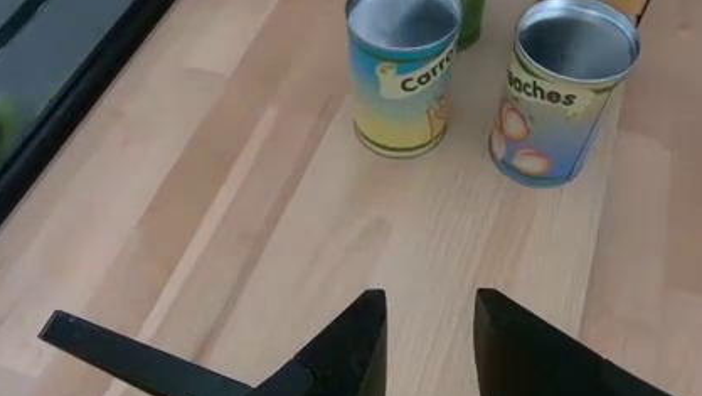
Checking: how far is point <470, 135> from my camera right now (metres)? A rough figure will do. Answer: It's roughly 0.41 metres from the lens.
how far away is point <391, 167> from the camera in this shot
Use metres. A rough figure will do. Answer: 0.40 metres from the camera.
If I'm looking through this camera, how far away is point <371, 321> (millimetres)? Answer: Its depth is about 89 millimetres.
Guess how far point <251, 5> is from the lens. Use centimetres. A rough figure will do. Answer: Maybe 56 centimetres.
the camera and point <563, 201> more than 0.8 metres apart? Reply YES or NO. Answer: NO
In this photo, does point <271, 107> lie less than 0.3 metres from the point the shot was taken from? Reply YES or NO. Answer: NO
